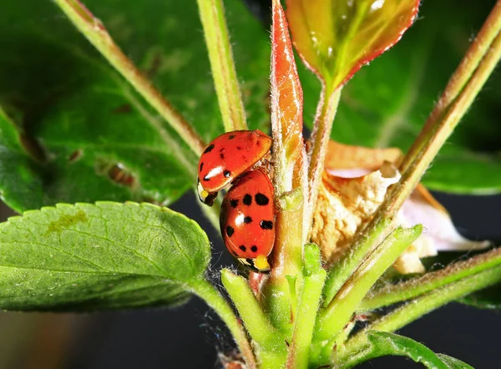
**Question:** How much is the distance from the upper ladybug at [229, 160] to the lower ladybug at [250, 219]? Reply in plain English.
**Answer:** Around 0.2 in.

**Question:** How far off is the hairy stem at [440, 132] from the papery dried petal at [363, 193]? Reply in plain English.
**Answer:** I'd say 0.3 in.

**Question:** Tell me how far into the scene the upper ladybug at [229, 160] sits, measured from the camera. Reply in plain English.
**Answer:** 2.6 in from the camera.

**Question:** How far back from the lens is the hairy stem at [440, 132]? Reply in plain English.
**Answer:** Somewhere near 2.6 in.

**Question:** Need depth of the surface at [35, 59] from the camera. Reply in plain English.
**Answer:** 3.6 in.

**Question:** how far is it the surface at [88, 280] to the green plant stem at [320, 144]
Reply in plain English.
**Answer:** 0.7 in

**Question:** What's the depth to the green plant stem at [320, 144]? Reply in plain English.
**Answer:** 2.6 in.

